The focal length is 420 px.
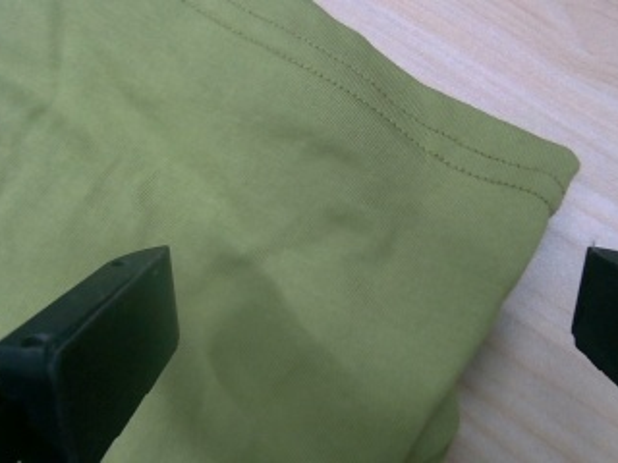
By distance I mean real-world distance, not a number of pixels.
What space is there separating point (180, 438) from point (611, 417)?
0.11 metres

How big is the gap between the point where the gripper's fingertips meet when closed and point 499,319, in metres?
0.04

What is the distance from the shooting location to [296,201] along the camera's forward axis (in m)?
0.11

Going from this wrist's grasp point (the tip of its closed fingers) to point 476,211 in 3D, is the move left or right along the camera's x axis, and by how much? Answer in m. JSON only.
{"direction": "right", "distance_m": 0.027}

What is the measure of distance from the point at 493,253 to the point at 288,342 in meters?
0.06

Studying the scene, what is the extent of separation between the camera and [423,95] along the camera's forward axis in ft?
0.39

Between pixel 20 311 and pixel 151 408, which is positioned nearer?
pixel 151 408

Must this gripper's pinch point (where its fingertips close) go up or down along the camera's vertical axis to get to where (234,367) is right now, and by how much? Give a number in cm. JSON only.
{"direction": "down", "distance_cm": 2.7}

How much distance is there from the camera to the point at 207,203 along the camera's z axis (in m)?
0.12

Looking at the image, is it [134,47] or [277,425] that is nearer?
[277,425]

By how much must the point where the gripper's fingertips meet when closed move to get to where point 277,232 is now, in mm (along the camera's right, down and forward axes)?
(-25, -6, 0)

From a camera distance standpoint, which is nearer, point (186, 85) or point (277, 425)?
point (277, 425)

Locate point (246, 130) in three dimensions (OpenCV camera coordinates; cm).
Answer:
(-1.7, -2.8, 11.8)

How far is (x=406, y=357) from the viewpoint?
3.78 inches

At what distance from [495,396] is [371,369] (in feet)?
0.14

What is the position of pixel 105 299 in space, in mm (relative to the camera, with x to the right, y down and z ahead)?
(-31, 11, 67)

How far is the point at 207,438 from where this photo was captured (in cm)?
10.1

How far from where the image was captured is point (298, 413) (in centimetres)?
9.7

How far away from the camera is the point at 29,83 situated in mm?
132

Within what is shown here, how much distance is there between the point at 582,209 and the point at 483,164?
0.04 metres

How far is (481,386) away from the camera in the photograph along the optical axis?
0.371ft

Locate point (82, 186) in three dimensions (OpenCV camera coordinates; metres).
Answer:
(-0.064, -0.013, 0.123)

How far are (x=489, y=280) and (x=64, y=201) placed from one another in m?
0.12

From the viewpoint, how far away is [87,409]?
62mm
